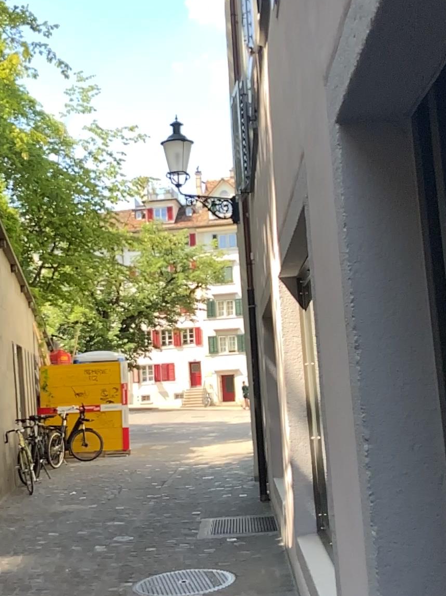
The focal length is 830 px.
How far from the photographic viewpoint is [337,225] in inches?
89.5

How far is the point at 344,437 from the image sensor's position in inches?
92.2

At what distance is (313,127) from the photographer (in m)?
3.25

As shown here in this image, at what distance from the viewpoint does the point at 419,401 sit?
2.19 m

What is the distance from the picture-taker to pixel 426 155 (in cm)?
221

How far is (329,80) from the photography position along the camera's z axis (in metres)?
2.15

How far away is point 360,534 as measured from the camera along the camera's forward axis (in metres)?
2.19

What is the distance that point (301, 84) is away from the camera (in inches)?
132
